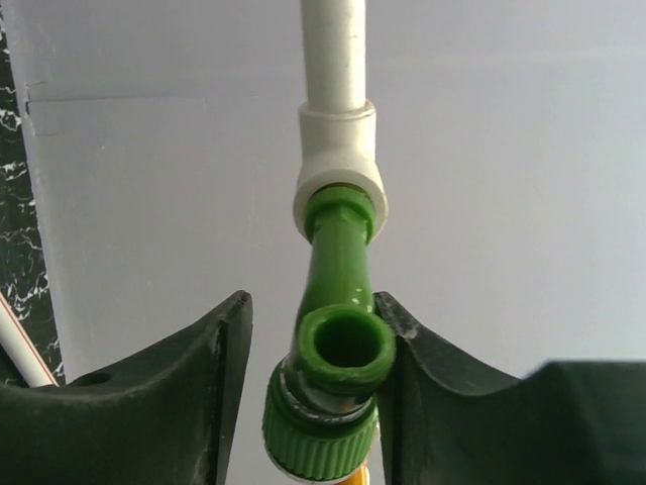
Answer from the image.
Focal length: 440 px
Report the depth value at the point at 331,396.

The camera sees the point at 331,396 at a depth of 94 millimeters.

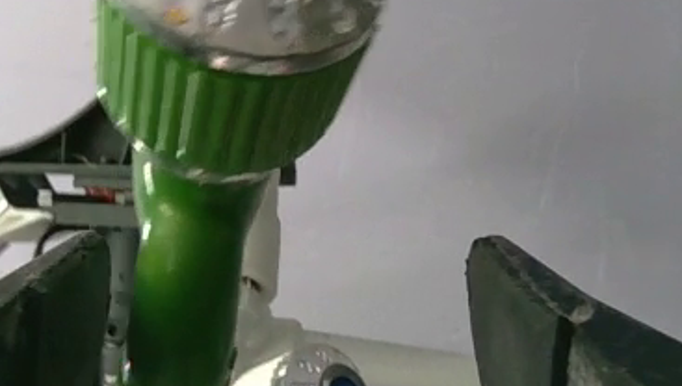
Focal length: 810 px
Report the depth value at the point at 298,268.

The camera sees the point at 298,268 at a depth of 711 millimeters.

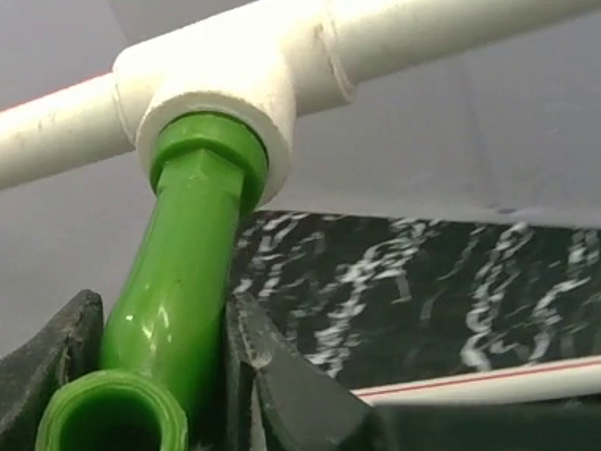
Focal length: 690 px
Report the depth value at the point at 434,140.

The camera sees the point at 434,140 at a depth of 700 millimeters.

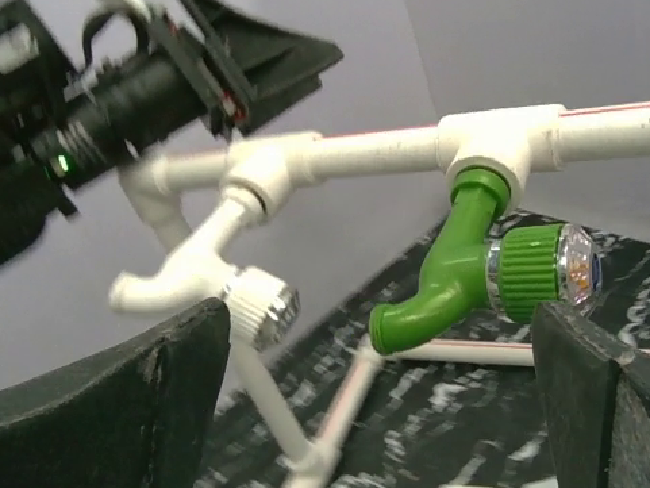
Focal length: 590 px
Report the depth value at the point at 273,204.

The camera sees the point at 273,204 at a depth of 351 millimeters.

